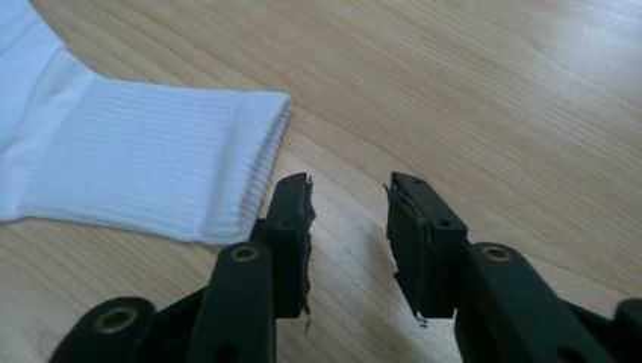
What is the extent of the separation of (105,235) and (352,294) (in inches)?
4.01

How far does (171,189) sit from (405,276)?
10.0 centimetres

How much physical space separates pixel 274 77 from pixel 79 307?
12.6 cm

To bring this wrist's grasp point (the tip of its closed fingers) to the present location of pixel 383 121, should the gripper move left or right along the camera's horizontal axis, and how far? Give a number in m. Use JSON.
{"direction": "right", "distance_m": 0.020}

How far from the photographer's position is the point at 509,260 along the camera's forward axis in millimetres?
65

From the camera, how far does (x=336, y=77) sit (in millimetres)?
161

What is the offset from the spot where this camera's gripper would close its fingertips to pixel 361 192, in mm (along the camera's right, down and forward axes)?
(8, -2, 23)

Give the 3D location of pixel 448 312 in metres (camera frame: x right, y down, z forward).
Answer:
(0.029, 0.030, 0.075)

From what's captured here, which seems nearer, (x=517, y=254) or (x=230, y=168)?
(x=517, y=254)

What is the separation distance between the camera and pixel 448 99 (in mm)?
153

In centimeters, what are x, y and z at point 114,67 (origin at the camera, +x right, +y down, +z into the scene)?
(-10.8, -6.0, 17.2)

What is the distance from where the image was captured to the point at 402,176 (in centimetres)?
9.6

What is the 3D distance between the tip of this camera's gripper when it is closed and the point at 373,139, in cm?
4.4

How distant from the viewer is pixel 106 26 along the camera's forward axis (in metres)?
0.185

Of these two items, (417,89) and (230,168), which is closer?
(230,168)

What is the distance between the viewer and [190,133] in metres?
0.146

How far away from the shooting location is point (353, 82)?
0.160m

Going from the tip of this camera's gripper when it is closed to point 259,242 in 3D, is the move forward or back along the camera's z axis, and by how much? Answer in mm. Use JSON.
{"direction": "back", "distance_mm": 40}

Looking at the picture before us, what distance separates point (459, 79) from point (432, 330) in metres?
0.114

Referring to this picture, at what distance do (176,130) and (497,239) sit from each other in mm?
141

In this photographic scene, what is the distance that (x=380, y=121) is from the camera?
150 millimetres

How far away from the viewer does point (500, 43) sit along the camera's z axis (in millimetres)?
166

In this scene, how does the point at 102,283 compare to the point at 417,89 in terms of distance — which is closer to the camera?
the point at 102,283

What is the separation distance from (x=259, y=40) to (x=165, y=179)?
8.9 cm

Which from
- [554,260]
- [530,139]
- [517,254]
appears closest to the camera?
[517,254]

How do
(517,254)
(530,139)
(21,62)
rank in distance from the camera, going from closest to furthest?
(517,254), (530,139), (21,62)

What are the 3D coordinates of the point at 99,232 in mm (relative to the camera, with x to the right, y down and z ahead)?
(-91, 21, 134)
